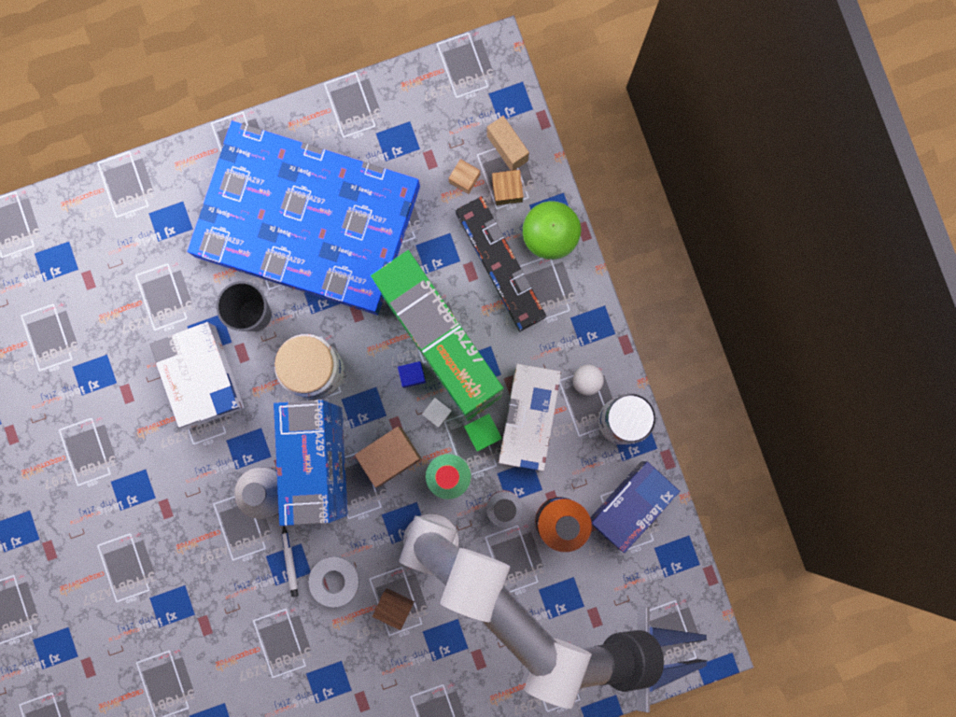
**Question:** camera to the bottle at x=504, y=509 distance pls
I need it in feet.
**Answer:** 5.9

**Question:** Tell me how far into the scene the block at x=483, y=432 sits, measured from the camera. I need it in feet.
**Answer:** 6.1

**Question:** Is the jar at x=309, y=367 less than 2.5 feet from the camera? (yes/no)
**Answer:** No.

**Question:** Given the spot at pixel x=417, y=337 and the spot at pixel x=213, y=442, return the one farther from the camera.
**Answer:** spot at pixel x=213, y=442

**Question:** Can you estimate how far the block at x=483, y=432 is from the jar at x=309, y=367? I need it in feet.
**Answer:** 0.8

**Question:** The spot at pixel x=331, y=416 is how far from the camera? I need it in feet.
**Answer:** 5.8

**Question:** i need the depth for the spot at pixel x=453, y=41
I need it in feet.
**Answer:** 6.4

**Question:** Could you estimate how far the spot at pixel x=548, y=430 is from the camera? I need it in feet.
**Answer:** 6.0

